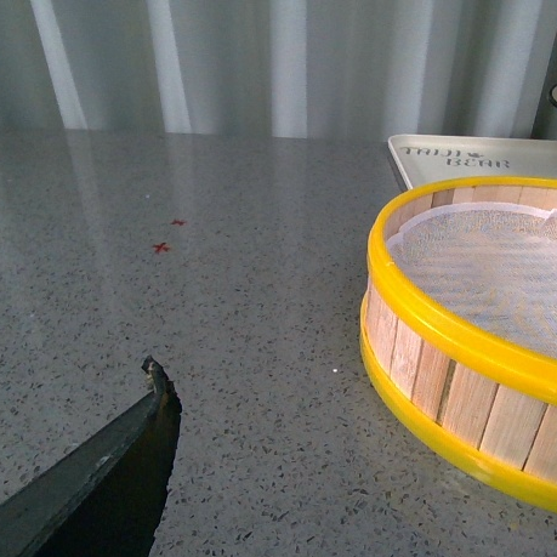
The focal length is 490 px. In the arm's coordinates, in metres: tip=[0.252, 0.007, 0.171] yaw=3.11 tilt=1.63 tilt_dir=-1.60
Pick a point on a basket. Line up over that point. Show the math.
Basket: pixel (493, 401)
Going straight down, the gripper lands: below the picture
Gap right in the picture ≈ 0.052 m
Gap up in the picture ≈ 0.065 m
Picture right, in the arm's axes = (cos(yaw), sin(yaw)) = (cos(3.11), sin(3.11)) = (-1.000, 0.032)
Picture up, in the arm's axes = (-sin(yaw), cos(yaw)) = (-0.032, -1.000)
Move = gap right * picture right + gap up * picture up = 0.052 * (-1.000, 0.032) + 0.065 * (-0.032, -1.000) = (-0.054, -0.063) m
Target = tip + move = (0.252, 0.007) + (-0.054, -0.063) = (0.198, -0.056) m
Length of the move = sqrt((-0.054)^2 + (-0.063)^2) = 0.083 m
Lined up before the move (within 0.02 m)? 0.083 >= 0.02, so no
